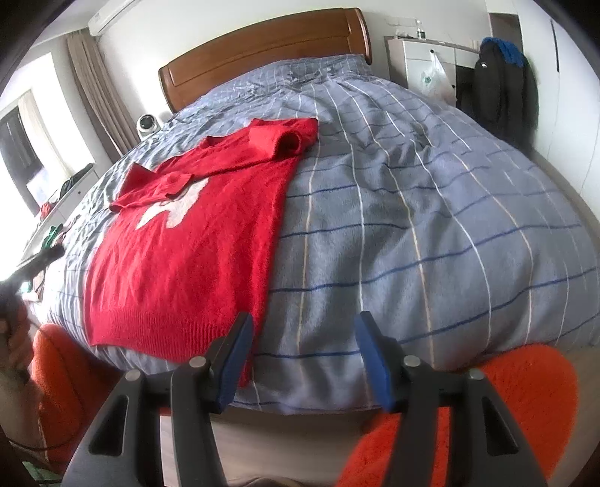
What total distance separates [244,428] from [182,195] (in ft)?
1.907

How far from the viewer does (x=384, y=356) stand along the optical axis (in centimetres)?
7.8

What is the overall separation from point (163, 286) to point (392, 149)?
1.054 feet

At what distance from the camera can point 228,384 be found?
0.073 metres

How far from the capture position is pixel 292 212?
223 millimetres

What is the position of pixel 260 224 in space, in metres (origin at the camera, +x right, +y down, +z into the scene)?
(-0.040, -0.031, 0.217)

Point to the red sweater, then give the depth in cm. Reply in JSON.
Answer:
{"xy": [195, 239], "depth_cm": 22.2}

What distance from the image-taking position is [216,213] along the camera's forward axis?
0.778ft

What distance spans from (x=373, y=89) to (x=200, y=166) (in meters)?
0.482

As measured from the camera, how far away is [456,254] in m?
0.152

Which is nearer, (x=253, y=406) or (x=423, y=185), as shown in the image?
(x=253, y=406)

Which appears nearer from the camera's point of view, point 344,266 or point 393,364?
point 393,364

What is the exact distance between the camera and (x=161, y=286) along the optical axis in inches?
7.98

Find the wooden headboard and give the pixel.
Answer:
[262,48]

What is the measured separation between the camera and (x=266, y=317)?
174 mm

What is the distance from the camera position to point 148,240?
0.244 m

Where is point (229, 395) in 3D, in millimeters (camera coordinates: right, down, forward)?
(-27, 50, 71)

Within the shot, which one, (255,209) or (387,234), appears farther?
(255,209)

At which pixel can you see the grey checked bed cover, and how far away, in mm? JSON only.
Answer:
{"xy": [431, 210], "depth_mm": 190}

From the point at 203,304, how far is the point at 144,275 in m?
0.098
